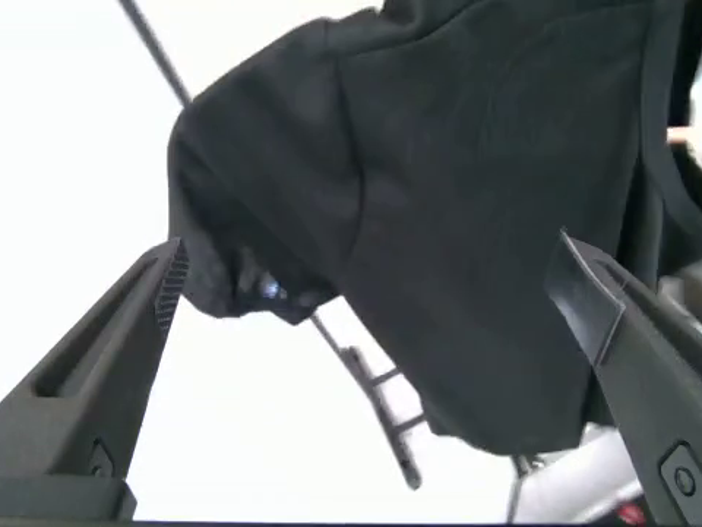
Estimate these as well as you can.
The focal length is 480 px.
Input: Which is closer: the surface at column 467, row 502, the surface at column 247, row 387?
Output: the surface at column 467, row 502
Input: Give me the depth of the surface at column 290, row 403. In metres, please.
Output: about 1.28 metres
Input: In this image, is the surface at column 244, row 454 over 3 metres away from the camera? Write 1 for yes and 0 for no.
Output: 0
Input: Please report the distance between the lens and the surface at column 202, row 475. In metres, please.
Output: about 1.24 metres
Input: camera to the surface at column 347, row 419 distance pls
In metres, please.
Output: about 1.23 metres
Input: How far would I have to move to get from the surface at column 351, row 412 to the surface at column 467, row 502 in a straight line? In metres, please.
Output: about 0.34 metres
